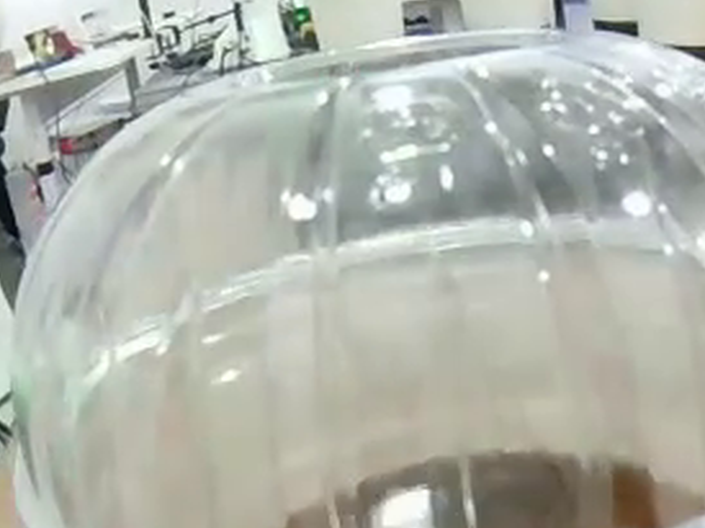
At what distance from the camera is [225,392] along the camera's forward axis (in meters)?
0.085

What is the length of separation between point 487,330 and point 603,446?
0.048ft

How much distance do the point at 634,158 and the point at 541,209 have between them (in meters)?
0.011

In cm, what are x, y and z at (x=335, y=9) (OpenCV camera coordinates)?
(-1.9, -21.7, 78.3)

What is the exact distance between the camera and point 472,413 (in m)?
0.081

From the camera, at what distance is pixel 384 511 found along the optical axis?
8.0cm

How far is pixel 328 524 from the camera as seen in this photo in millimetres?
80

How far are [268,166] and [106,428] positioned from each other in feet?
0.098

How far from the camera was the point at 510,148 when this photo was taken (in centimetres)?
8.8

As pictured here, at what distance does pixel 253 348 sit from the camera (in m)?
0.085

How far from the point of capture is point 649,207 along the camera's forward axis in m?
0.085

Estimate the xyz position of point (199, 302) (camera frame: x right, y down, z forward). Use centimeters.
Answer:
(-1.5, 0.3, 8.8)

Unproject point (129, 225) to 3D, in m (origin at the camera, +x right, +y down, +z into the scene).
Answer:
(-0.023, -0.004, 0.094)

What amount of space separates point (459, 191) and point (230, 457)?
3.2cm

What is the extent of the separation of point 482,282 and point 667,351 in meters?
0.018

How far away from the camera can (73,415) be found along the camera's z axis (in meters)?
0.090

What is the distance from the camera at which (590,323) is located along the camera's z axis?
8.1cm
